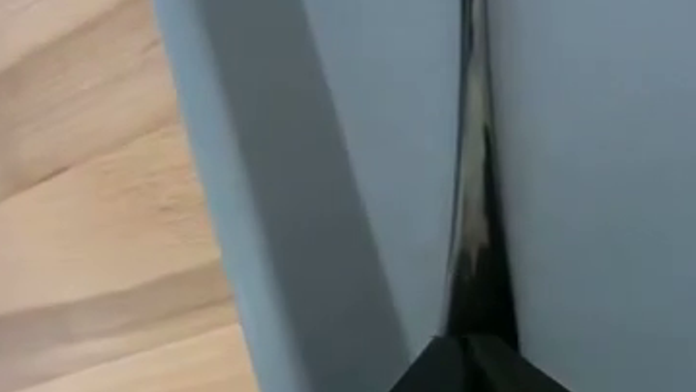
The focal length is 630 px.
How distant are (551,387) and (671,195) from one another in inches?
1.80

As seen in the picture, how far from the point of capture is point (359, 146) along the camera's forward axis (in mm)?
128

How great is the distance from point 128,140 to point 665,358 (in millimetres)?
123

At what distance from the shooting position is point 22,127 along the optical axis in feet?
0.539

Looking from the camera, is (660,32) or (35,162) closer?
(660,32)

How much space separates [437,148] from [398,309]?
0.032m

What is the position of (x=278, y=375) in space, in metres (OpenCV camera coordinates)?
(-0.013, 0.034, 0.116)

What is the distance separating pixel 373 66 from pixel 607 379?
7.4cm

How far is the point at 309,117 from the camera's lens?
5.07 inches

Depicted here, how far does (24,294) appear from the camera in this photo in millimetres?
161

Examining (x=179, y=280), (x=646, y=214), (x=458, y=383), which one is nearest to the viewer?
(x=458, y=383)

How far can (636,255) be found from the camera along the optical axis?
10.6cm

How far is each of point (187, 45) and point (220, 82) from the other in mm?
10

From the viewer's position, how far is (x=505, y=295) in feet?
0.377

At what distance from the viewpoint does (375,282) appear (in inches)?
4.88

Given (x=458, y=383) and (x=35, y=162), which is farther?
(x=35, y=162)

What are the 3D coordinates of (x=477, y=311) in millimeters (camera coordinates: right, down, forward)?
(25, 22, 115)

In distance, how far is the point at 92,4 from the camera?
159 mm

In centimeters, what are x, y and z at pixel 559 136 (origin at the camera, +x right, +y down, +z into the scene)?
(3.8, -1.1, 11.2)

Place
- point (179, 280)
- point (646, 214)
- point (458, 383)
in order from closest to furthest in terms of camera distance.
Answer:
point (458, 383)
point (646, 214)
point (179, 280)

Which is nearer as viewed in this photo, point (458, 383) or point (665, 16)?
point (458, 383)

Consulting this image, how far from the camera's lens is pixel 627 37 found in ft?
0.356
